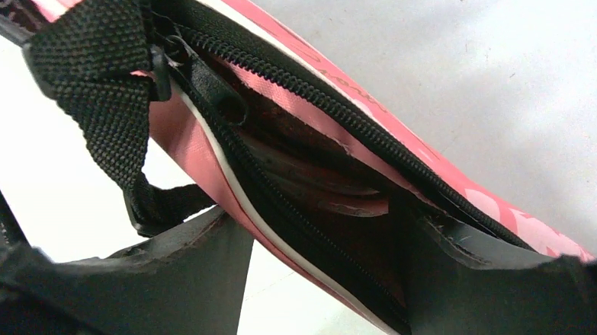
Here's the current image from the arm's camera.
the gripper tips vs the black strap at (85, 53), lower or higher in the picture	lower
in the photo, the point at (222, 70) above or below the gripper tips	above
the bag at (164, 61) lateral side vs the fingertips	left
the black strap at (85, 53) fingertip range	4.0 inches
